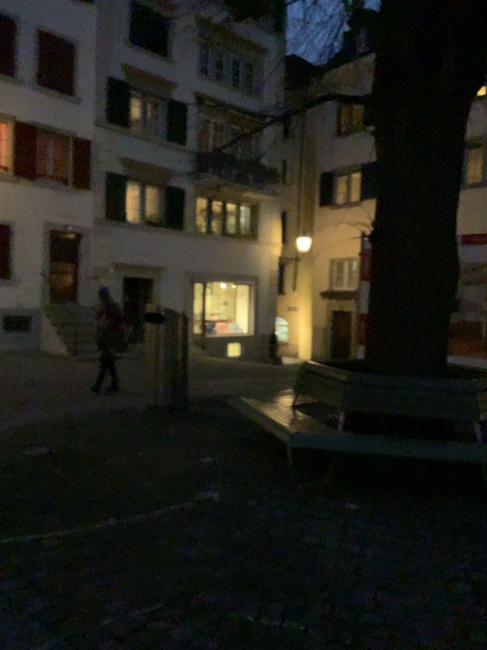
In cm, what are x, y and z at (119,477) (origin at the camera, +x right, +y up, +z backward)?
(-82, -106, -361)

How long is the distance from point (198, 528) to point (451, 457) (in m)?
1.66

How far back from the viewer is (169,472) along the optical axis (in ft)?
12.3

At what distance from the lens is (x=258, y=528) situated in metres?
2.89

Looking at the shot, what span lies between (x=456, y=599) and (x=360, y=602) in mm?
417

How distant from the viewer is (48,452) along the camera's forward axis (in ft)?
13.5

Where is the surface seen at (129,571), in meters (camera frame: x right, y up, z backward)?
(-0.49, -1.09, -2.35)

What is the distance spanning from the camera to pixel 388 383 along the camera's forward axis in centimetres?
379

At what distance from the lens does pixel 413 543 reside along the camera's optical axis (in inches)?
108

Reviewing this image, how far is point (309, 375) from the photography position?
4359mm

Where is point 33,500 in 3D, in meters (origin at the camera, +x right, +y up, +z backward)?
(-1.20, -1.05, -3.13)

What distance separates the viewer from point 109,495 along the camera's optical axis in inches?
129

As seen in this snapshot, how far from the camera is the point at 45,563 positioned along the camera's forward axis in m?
2.37

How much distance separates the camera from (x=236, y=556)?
8.40ft
